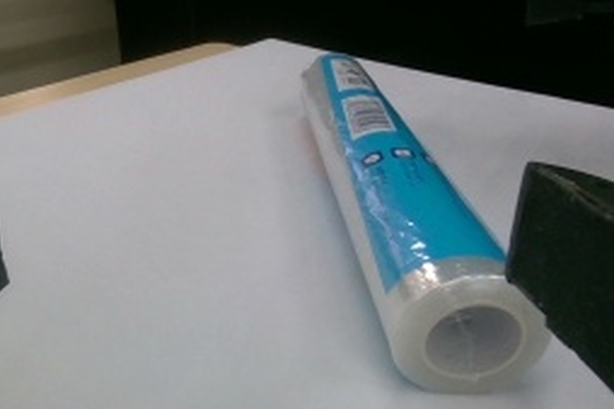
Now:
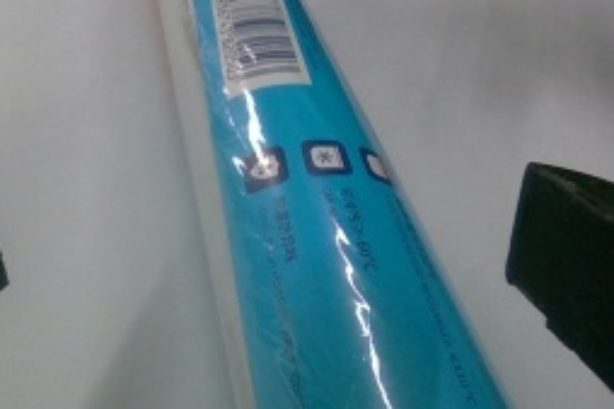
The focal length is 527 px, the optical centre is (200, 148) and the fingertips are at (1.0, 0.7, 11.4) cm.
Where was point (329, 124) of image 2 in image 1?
[405, 143]
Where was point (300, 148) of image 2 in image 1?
[389, 150]
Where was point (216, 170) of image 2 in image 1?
[350, 179]
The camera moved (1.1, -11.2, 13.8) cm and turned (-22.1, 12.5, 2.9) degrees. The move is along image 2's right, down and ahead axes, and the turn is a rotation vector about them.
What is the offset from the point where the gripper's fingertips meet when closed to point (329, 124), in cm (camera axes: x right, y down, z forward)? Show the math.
Same point in image 1: (405, 143)
Lens distortion: small
Without the rotation = (405, 143) rotated by (22.1, -12.5, -2.9) degrees = (286, -74)
Shift in y = -74 - 124 = -198 px
Pixels from centre = -74 - 148 = -222 px
Depth = (focal length · move down - pixels from centre · move ahead) / shift = (527 · (-11.2) - (-222) · 13.8) / (-198) = (-5902.4 - (-3063.6)) / (-198) = -2838.8 / (-198) = 14.3 cm
Right of the camera = (x - centre x) · depth / focal length = (329 - 200) · 14.3 / 527 = 3.5 cm
Down from the camera = (y - centre y) · depth / focal length = (124 - 148) · 14.3 / 527 = -0.7 cm
From the fingertips = (right, down, depth) - fingertips = (3.5, -0.7, 14.3) - (1.0, 0.7, 11.4) = (2.5, -1.4, 2.9) cm
Between the fingers? no
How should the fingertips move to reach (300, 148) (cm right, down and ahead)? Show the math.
Same point in image 1: (389, 150)
Lens distortion: small
Without the rotation = (389, 150) rotated by (22.1, -12.5, -2.9) degrees = (270, -66)
Shift in y = -66 - 148 = -214 px
Pixels from centre = -66 - 148 = -214 px
Depth = (focal length · move down - pixels from centre · move ahead) / shift = (527 · (-11.2) - (-214) · 13.8) / (-214) = (-5902.4 - (-2953.2)) / (-214) = -2949.2 / (-214) = 13.8 cm
Right of the camera = (x - centre x) · depth / focal length = (300 - 200) · 13.8 / 527 = 2.6 cm
Down from the camera = (y - centre y) · depth / focal length = (148 - 148) · 13.8 / 527 = 0.0 cm
From the fingertips = (right, down, depth) - fingertips = (2.6, 0.0, 13.8) - (1.0, 0.7, 11.4) = (1.6, -0.7, 2.4) cm
Between the fingers? no
